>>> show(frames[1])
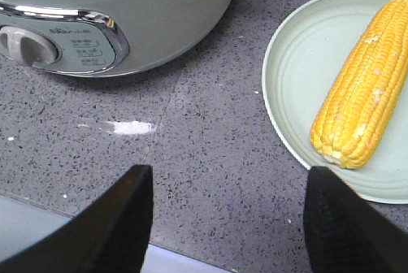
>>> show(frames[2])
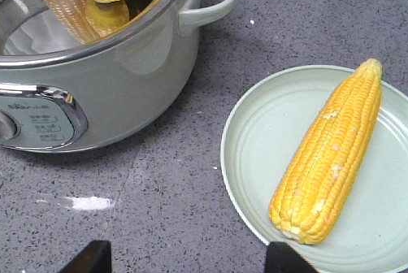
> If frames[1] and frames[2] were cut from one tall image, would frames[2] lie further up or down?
up
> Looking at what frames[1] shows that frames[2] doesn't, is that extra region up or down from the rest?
down
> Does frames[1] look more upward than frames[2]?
no
